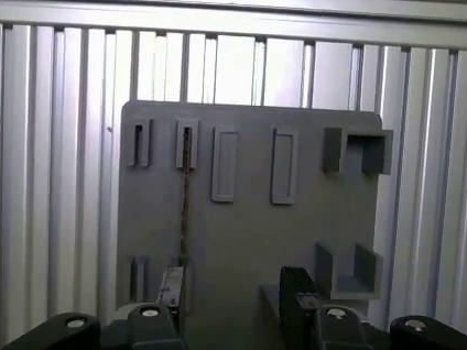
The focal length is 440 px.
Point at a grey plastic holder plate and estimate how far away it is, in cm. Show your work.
Pixel: (282, 194)
Endpoints: (118, 232), (370, 243)
Apparent size = sqrt((370 - 118)^2 + (243 - 232)^2) = 252 px
Real size: about 20.3 cm
Depth = focal length * real size / apparent size = 440 * 20.3 / 252 = 35.4 cm
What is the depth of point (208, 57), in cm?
34.5
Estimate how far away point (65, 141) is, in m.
0.344
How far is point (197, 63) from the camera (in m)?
0.344
